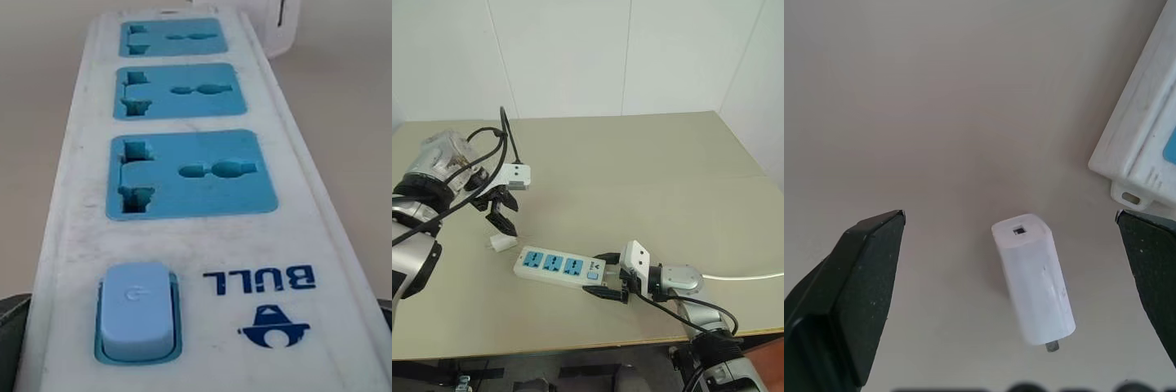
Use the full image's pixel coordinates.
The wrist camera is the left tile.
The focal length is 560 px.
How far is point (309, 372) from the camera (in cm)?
7.2
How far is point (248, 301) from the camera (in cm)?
8.3
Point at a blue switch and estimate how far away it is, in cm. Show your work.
Location: (135, 313)
Opposite edges: (98, 313), (178, 313)
Apparent span = 178 - 98 = 80 px
True span ~ 1.1 cm
Depth = focal length * true span / apparent span = 560 * 1.1 / 80 = 7.7 cm
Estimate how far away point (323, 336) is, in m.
0.08
